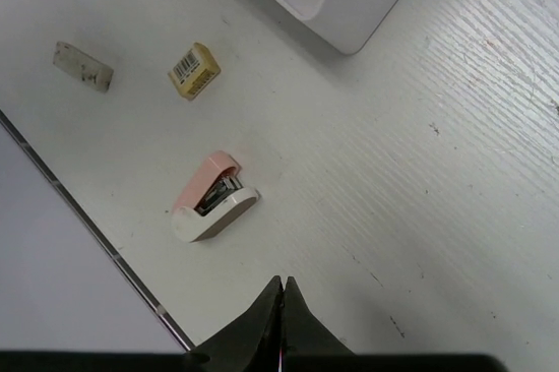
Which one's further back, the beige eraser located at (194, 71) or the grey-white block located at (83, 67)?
grey-white block

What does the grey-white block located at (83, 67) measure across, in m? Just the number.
0.022

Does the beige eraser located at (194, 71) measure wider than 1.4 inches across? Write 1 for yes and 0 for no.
0

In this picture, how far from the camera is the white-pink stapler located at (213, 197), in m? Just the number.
0.277

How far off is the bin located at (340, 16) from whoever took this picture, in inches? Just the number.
7.6

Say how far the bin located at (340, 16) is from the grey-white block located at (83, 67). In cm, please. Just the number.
23.3

